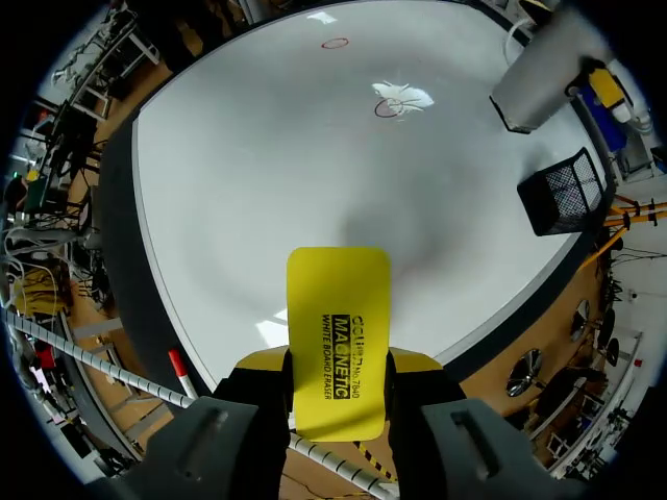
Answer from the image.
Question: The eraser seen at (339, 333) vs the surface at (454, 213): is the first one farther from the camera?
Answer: No.

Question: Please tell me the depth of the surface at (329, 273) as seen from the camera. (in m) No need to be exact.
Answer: Approximately 0.09 m.

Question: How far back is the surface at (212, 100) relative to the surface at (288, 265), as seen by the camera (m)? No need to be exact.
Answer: Approximately 0.12 m.

